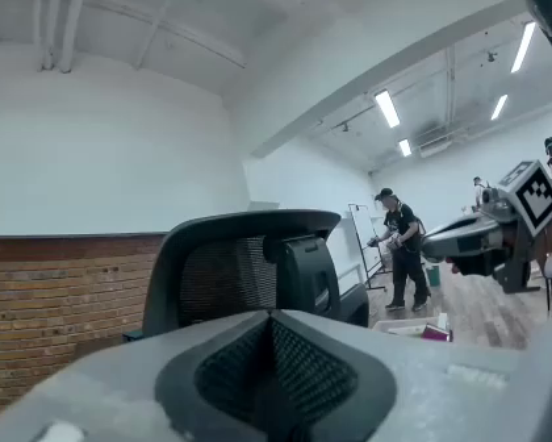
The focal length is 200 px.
Q1. Does the camera see the spot at pixel (309, 125) from a shorter distance than the spot at pixel (345, 182)?
A1. Yes.

Q2. Estimate the distance from the camera to the spot at pixel (434, 197). Use m. Digits only.
A2. 4.86

Q3. Along the viewing direction, how far away is the spot at pixel (100, 130)? Use m. Digits only.
A3. 1.10

Q4. I want to know how far the spot at pixel (321, 184) is from the camera. Use m. Digits only.
A4. 3.44

Q5. Camera-to-spot at pixel (120, 187) range? Use m. Digits only.
A5. 1.19

Q6. Any idea how far the spot at pixel (345, 182) is from the spot at pixel (100, 130)? Use m. Digits only.
A6. 4.41

Q7. From the spot at pixel (372, 63), how far is the spot at pixel (434, 197)? Use m. Digits only.
A7. 5.41

